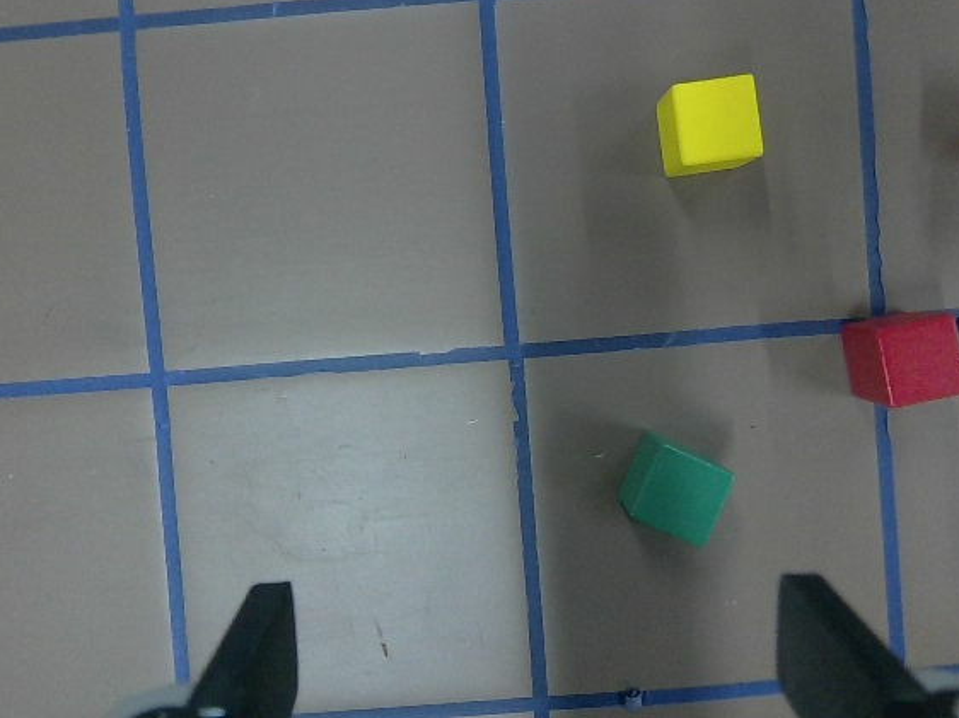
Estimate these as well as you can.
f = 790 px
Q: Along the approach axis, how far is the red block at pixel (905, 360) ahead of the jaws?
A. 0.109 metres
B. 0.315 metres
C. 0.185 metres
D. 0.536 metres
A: B
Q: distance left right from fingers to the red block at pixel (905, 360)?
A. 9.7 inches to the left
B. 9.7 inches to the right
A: B
